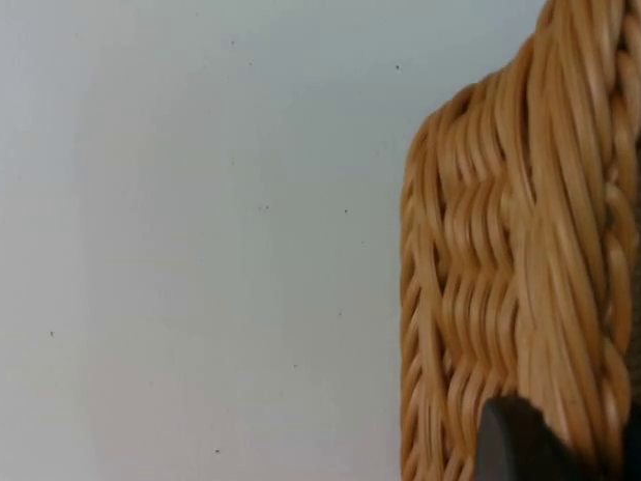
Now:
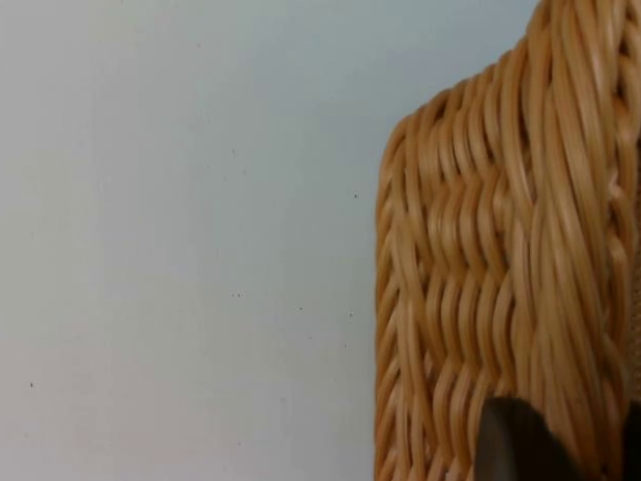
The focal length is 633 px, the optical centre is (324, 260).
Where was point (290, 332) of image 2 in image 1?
[333, 245]
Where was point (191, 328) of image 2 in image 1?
[214, 257]
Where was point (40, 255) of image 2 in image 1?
[32, 205]
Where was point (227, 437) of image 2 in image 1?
[277, 369]
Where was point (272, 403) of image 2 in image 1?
[324, 326]
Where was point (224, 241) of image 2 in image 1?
[237, 155]
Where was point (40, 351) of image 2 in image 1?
[53, 306]
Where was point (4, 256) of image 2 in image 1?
out of view
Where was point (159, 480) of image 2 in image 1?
[208, 422]
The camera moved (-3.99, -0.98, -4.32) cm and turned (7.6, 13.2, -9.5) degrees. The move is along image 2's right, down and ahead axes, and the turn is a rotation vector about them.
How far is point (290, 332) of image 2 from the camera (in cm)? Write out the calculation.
Same point in image 1: (333, 245)
Lens distortion: small
Corrected for the turn = (333, 245) rotated by (-7.6, -13.2, 9.5) degrees = (180, 319)
Shift in x = 180 − 290 = -110 px
Pixels from centre = 180 − 324 = -144 px
Depth = (focal length × move right − pixels from centre × move ahead) ÷ shift = (633 × (-3.99) − (-144) × (-4.32)) ÷ (-110) = (-2525.67 − 622.08) ÷ (-110) = -3147.75 ÷ (-110) = 28.6 cm
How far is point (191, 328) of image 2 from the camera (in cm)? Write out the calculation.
Same point in image 1: (214, 257)
Lens distortion: small
Corrected for the turn = (214, 257) rotated by (-7.6, -13.2, 9.5) degrees = (49, 312)
Shift in x = 49 − 191 = -142 px
Pixels from centre = 49 − 324 = -275 px
Depth = (focal length × move right − pixels from centre × move ahead) ÷ shift = (633 × (-3.99) − (-275) × (-4.32)) ÷ (-142) = (-2525.67 − 1188) ÷ (-142) = -3713.67 ÷ (-142) = 26.2 cm
